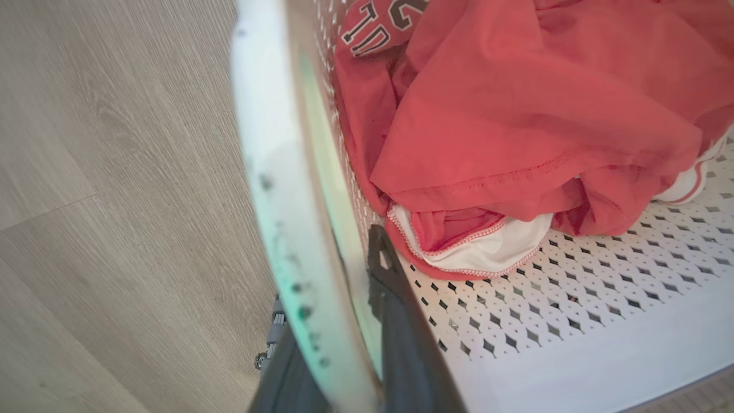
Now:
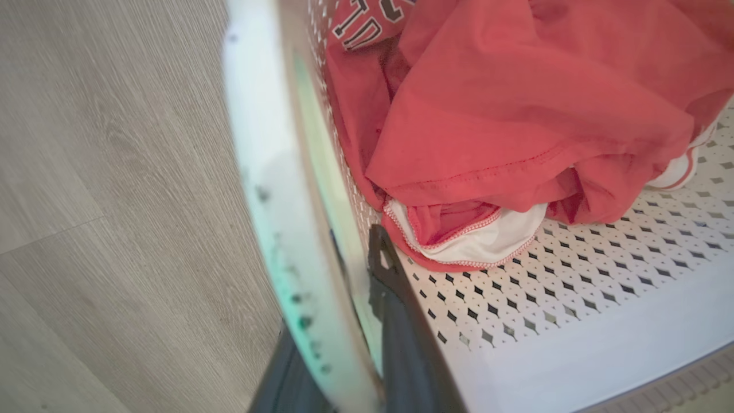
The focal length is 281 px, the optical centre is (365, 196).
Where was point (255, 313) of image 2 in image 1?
[249, 292]
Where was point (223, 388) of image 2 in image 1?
[218, 367]
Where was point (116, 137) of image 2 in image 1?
[106, 114]
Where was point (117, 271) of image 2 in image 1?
[111, 250]
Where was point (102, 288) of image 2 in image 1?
[96, 267]
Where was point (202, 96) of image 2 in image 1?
[191, 72]
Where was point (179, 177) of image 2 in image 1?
[170, 155]
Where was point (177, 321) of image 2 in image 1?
[171, 300]
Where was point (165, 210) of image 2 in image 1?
[157, 188]
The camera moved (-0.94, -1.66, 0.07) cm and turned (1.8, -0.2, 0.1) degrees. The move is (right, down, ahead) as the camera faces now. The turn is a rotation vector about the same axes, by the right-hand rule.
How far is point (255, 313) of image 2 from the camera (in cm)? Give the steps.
In image 1: (249, 292)
Lens distortion: small
Without the rotation = (249, 292) rotated by (-1.8, 0.2, -0.1) degrees = (249, 302)
Disparity in y = 302 − 313 = -11 px
Pixels from centre = 302 − 196 = 106 px
Depth = (focal length × move down − pixels from centre × move ahead) / disparity = (281 × (-1.66) − 106 × 0.07) / (-11) = (-466.46 − 7.42) / (-11) = -473.88 / (-11) = 43.1 cm
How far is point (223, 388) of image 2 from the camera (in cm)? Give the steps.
In image 1: (218, 367)
Lens distortion: small
Without the rotation = (218, 367) rotated by (-1.8, 0.2, -0.1) degrees = (217, 379)
Disparity in y = 379 − 388 = -9 px, too small to triangulate
Depth by eye ≈ 47.7 cm
